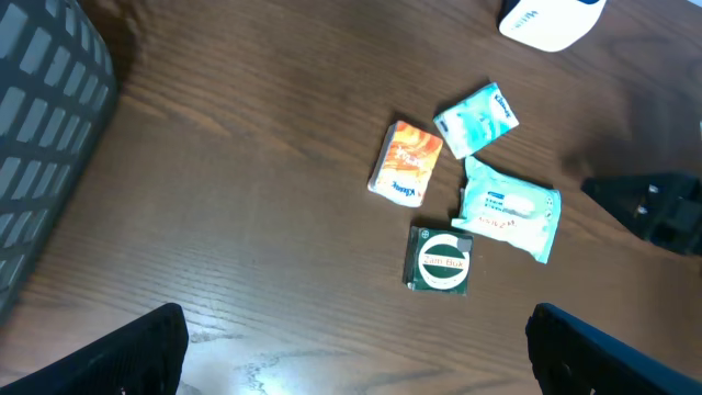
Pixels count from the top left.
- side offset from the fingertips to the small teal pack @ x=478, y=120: 129 mm right
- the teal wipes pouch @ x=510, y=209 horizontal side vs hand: right
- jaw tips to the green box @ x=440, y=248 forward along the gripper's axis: 230 mm
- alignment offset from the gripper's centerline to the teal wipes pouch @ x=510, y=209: 163 mm right, 100 mm down
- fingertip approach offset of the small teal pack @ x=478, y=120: 296 mm
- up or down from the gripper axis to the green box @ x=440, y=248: down
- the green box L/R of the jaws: right
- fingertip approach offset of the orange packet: 266 mm
